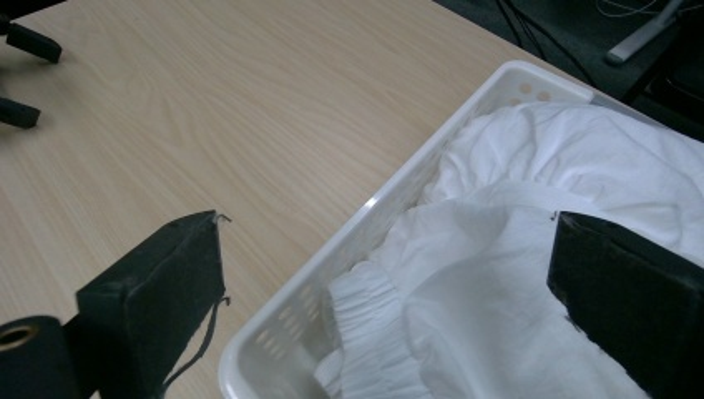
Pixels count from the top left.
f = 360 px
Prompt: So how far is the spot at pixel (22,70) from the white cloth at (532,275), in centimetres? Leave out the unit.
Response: 50.4

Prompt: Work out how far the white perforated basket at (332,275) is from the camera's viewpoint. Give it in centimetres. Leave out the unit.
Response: 21.4

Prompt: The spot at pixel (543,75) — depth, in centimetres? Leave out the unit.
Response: 27.1

